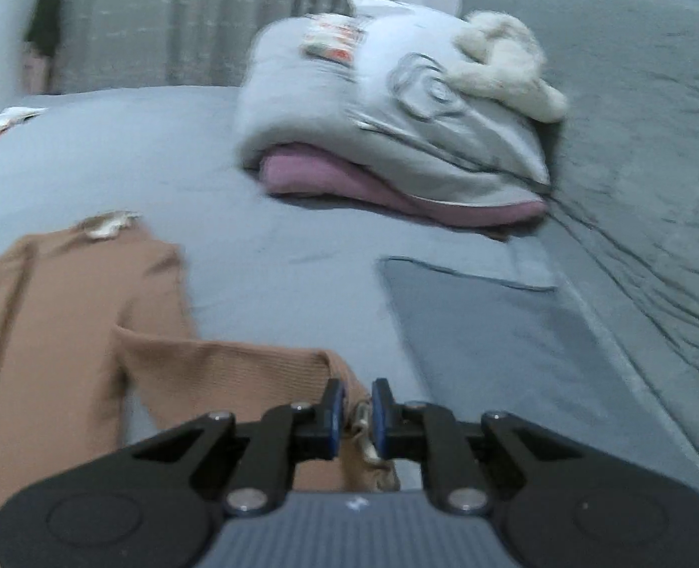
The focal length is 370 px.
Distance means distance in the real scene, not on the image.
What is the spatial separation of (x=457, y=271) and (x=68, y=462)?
1.585 ft

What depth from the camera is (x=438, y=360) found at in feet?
1.165

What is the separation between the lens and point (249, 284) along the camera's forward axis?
41.9 cm

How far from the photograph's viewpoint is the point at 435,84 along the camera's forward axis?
1.793 feet

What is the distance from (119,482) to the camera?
0.052 m

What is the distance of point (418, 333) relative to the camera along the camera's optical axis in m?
0.380

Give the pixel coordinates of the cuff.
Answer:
[362, 425]

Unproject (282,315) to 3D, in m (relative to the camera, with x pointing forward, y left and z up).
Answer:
(0.387, 0.071, -0.033)

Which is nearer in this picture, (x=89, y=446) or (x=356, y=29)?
(x=89, y=446)

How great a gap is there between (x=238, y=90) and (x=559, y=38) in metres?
1.129

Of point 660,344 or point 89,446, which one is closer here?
point 89,446

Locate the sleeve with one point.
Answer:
(229, 362)

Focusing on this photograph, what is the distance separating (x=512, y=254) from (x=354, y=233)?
0.262 m

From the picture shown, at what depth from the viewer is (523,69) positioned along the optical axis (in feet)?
1.730

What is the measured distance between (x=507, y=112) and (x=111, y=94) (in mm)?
1461

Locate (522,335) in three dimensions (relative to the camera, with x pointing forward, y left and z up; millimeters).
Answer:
(403, -204, -59)

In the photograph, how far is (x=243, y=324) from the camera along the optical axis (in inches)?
14.52

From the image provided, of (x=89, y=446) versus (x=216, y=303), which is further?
(x=216, y=303)

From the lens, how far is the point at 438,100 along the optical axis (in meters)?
0.544
